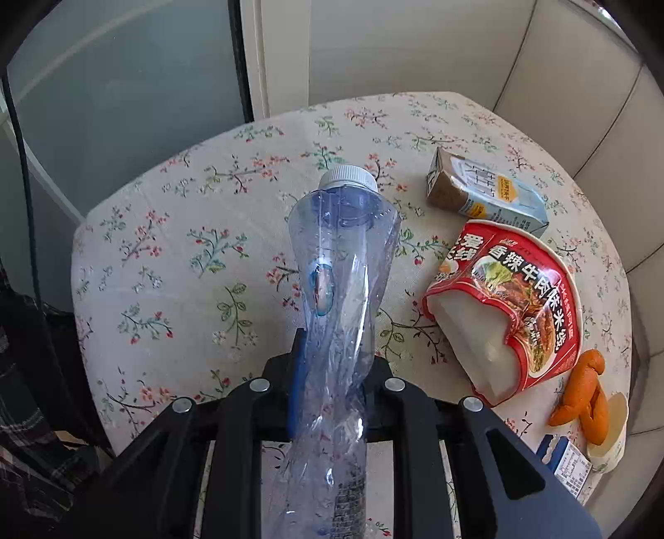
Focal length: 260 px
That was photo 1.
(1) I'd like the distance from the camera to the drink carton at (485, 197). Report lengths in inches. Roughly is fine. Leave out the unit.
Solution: 7
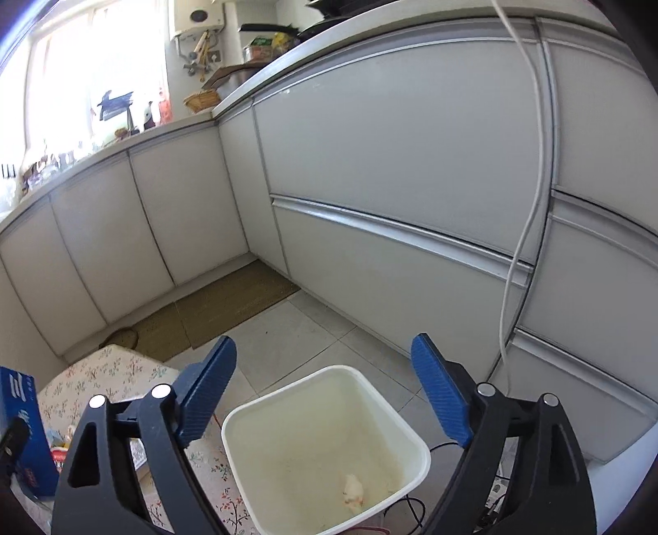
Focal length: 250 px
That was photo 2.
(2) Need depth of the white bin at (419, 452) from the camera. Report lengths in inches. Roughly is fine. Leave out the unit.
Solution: 9
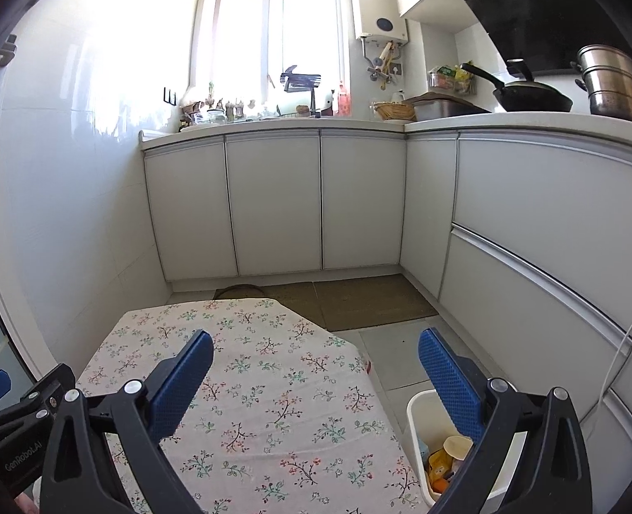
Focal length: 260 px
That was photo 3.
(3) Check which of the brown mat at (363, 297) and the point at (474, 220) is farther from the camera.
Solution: brown mat at (363, 297)
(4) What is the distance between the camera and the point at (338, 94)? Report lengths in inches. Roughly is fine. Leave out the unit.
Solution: 56
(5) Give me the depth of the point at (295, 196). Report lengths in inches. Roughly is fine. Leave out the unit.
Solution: 42
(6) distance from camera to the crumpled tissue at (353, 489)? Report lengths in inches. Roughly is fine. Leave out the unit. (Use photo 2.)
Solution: 14
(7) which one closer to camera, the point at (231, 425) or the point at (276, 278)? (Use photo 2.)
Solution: point at (231, 425)
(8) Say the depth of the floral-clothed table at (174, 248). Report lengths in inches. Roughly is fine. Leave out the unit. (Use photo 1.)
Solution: 7
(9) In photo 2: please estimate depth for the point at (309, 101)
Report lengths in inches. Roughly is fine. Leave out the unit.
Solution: 17
